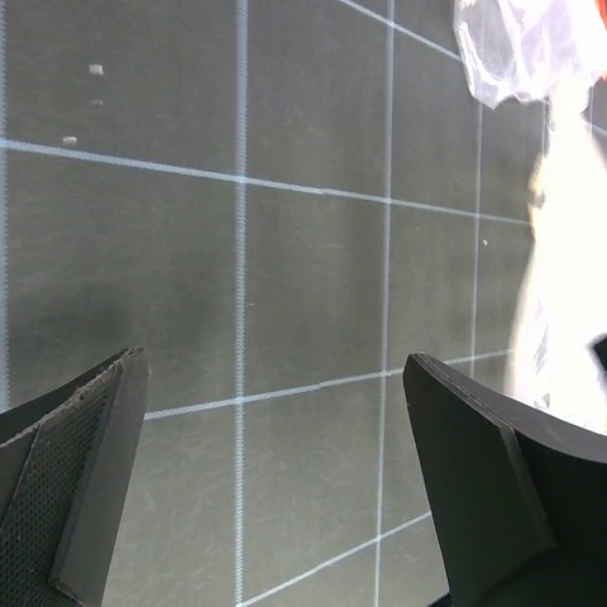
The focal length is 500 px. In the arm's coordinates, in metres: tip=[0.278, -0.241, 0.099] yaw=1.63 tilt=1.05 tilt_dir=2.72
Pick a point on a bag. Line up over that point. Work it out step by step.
Bag: pixel (522, 47)
Where the gripper would land: (153, 348)
Offset right in the image ~ 0.288 m
Offset up in the image ~ 0.217 m
Image right, in the arm's axes = (cos(yaw), sin(yaw)) = (cos(1.63), sin(1.63)) = (-0.059, 0.998)
Image up, in the arm's axes = (-sin(yaw), cos(yaw)) = (-0.998, -0.059)
Move = offset right * image right + offset up * image up = 0.288 * (-0.059, 0.998) + 0.217 * (-0.998, -0.059) = (-0.234, 0.275) m
New position = tip + move = (0.278, -0.241) + (-0.234, 0.275) = (0.044, 0.034) m
Distance to move = sqrt((-0.234)**2 + 0.275**2) = 0.361 m
Already lined up (within 0.02 m)? 0.361 >= 0.02, so no
